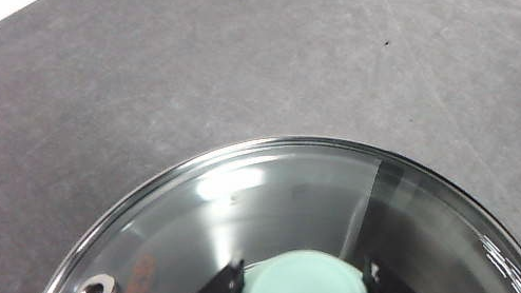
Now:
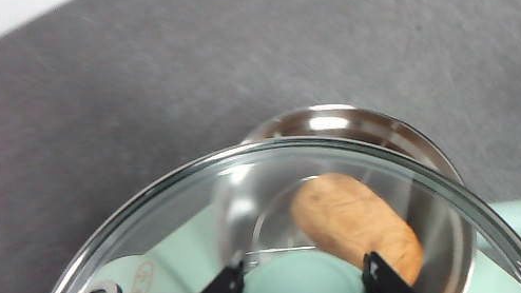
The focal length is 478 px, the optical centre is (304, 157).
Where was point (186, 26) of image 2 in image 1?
[80, 76]
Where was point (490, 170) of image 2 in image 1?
[519, 215]
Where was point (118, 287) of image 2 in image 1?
moved
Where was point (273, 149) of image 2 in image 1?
moved
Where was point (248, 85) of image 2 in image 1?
[168, 142]
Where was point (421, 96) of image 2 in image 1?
[405, 127]
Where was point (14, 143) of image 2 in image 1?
out of view
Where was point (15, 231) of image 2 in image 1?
out of view
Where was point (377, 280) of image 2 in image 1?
on the gripper
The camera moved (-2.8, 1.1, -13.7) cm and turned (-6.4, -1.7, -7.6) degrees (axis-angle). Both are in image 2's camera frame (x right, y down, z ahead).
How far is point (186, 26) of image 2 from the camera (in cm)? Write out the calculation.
In image 1: (80, 76)
Lens distortion: small
With the camera's turn undone = (80, 76) rotated by (6.4, 1.7, 7.6) degrees = (107, -7)
Parallax in x = 107 − 186 = -79 px
Pixels from centre = 107 − 304 = -197 px
Depth = (focal length × move right − pixels from centre × move ahead) / parallax = (478 × (-2.8) − (-197) × (-13.7)) / (-79) = (-1338.4 − 2698.9) / (-79) = -4037.3 / (-79) = 51.1 cm
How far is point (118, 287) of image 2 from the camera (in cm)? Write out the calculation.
In image 1: it moved, so can't triangulate
Estimated depth ≈ 15.9 cm
